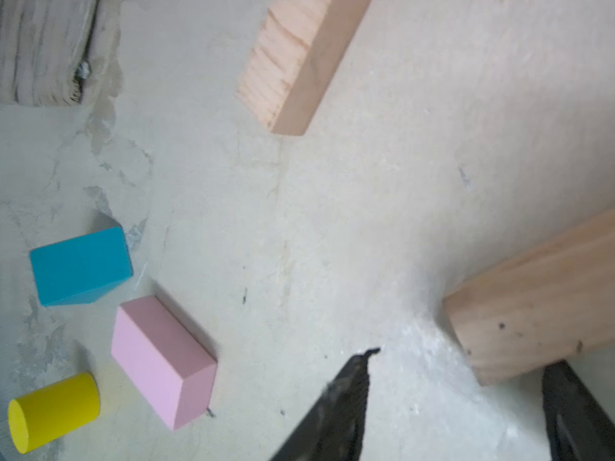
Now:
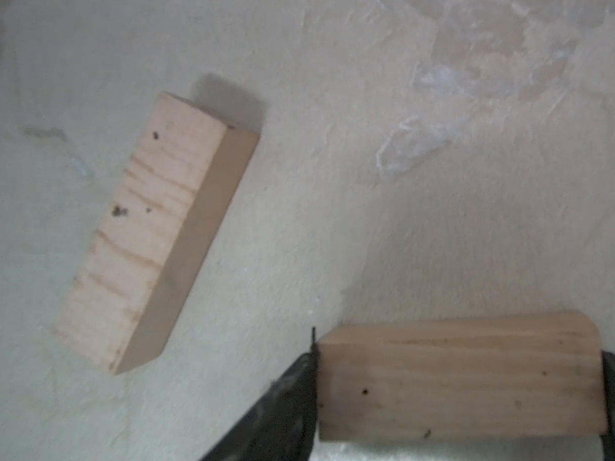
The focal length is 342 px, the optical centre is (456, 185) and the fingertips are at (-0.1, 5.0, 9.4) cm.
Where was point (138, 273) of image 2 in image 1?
[292, 50]
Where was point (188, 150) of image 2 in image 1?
out of view
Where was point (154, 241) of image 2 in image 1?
[306, 23]
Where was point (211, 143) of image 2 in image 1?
out of view
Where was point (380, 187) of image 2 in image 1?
[508, 1]
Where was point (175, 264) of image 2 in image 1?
[318, 48]
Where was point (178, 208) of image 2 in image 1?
out of view
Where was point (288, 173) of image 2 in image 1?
out of view
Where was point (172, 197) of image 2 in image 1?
out of view
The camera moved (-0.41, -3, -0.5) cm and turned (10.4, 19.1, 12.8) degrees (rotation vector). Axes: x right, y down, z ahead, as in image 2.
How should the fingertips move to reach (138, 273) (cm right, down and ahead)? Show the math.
Same point in image 1: (292, 50)
Lens distortion: small, but non-square pixels can throw off triangulation
Depth ≈ 10.0 cm
Right of the camera ≈ -9.3 cm
Down from the camera ≈ 2.4 cm
Offset = (right, down, depth) - fingertips = (-9.3, 2.4, 10.0) - (-0.1, 5.0, 9.4) = (-9.2, -2.6, 0.6) cm
Between the fingers? no
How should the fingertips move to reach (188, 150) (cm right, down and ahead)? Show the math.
Same point in image 1: out of view, so can't triangulate
Depth ≈ 10.1 cm
Right of the camera = (x - centre x) * depth / focal length = (188 - 456) * 10.1 / 342 = -7.9 cm
Down from the camera = (y - centre y) * depth / focal length = (150 - 185) * 10.1 / 342 = -1.0 cm
Offset = (right, down, depth) - fingertips = (-7.9, -1.0, 10.1) - (-0.1, 5.0, 9.4) = (-7.8, -6.0, 0.7) cm
Between the fingers? no
